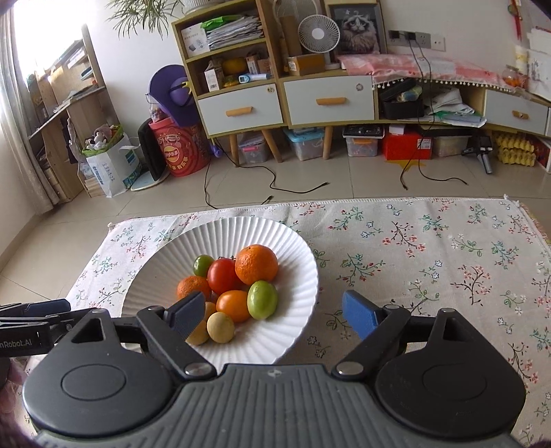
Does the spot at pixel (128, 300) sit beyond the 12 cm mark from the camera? yes
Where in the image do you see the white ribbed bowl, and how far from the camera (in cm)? (296, 276), 23.5 cm
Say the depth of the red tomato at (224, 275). approx. 24.7 cm
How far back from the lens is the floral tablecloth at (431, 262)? approx. 25.0 cm
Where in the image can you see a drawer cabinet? (283, 100)
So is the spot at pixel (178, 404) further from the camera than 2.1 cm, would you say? yes
